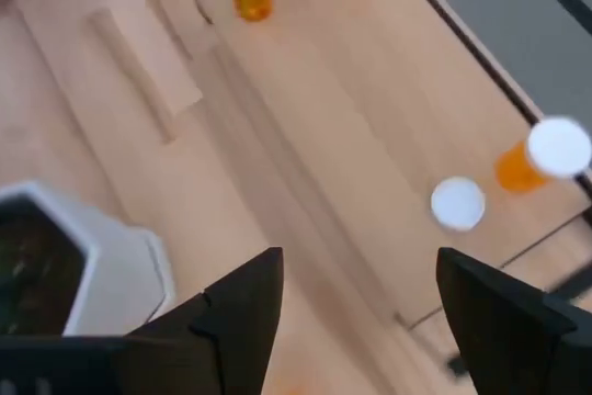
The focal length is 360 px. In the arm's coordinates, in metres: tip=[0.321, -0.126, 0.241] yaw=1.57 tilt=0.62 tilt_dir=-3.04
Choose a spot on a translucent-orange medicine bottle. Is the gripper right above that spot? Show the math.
Translucent-orange medicine bottle: pixel (550, 155)
Spot straight below the gripper: (357, 283)
Gap right in the picture ≈ 0.139 m
Gap up in the picture ≈ 0.087 m
Picture right, in the arm's axes = (cos(yaw), sin(yaw)) = (cos(1.57), sin(1.57)) = (0.001, 1.000)
Picture up, in the arm's axes = (-sin(yaw), cos(yaw)) = (-1.000, 0.001)
Move = gap right × picture right + gap up × picture up = 0.139 × (0.001, 1.000) + 0.087 × (-1.000, 0.001) = (-0.087, 0.139) m
Goal = tip + move = (0.321, -0.126) + (-0.087, 0.139) = (0.234, 0.013) m
Distance to move = √((-0.087)² + 0.139²) = 0.164 m
Lined up (within 0.02 m)? 0.164 ≥ 0.02, so no
